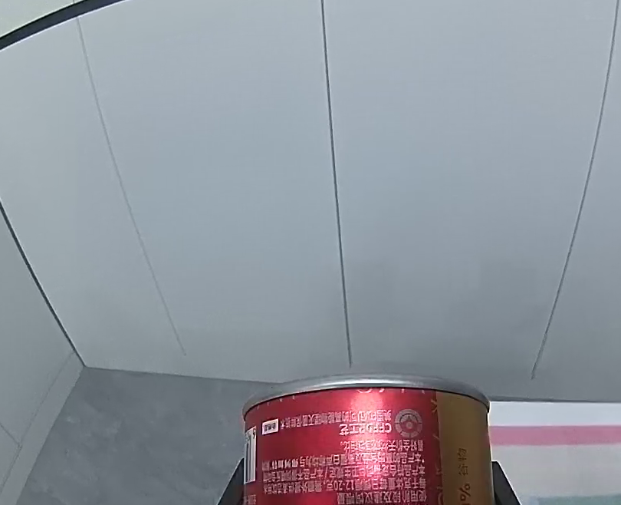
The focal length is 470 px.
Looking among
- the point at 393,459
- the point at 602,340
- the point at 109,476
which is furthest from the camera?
the point at 109,476

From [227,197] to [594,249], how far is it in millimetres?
735

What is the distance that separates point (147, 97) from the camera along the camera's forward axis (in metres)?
0.832

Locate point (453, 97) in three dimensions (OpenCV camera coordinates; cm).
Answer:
(22.5, -26.5, 73.0)

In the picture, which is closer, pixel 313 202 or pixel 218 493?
pixel 313 202

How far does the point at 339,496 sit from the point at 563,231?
88.6 cm

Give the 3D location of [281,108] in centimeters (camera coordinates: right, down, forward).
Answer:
(-5.4, -25.4, 80.4)

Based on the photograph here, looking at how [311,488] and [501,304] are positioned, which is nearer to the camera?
[311,488]

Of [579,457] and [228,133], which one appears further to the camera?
[228,133]

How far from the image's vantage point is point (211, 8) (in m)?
0.715

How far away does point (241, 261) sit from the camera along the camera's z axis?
1020 millimetres

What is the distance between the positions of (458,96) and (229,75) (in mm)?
386

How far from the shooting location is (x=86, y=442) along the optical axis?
1.153 m

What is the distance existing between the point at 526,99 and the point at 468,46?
0.131 m

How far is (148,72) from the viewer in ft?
2.631

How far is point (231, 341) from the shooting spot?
46.51 inches

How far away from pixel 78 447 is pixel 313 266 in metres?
0.847

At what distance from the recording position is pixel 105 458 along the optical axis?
1102 mm

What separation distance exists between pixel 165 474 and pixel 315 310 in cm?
56.1

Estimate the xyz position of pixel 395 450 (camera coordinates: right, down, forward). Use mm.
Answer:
(14, 34, 74)

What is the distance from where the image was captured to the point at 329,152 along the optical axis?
838 millimetres

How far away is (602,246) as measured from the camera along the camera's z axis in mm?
808

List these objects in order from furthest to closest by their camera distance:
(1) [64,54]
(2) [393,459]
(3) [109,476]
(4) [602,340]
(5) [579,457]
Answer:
(3) [109,476] > (4) [602,340] > (1) [64,54] > (5) [579,457] > (2) [393,459]
